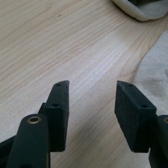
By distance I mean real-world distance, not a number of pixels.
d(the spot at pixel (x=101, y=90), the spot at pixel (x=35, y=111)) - 6.0 centimetres.
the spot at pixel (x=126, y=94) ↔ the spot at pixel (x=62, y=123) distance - 3.7 centimetres.
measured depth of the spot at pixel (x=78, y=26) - 18.5 centimetres.
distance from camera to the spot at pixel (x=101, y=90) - 14.5 centimetres.
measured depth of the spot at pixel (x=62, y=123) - 7.5 centimetres.
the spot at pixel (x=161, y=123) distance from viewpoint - 6.8 centimetres.
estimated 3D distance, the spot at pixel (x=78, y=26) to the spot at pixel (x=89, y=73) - 6.5 centimetres.
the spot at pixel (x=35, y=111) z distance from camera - 13.4 centimetres.
